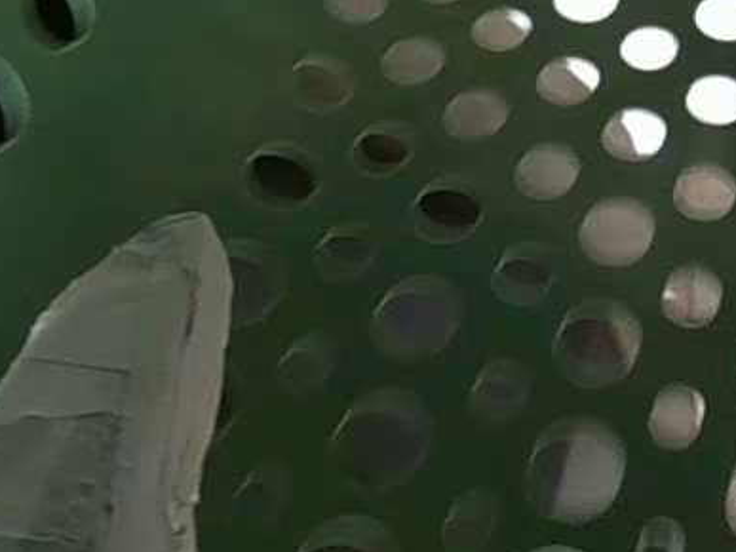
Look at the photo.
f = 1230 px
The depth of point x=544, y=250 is twenty-eight centimetres.
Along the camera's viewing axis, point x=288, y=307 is twenty-seven centimetres out.
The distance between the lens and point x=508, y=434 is twenty-six centimetres.
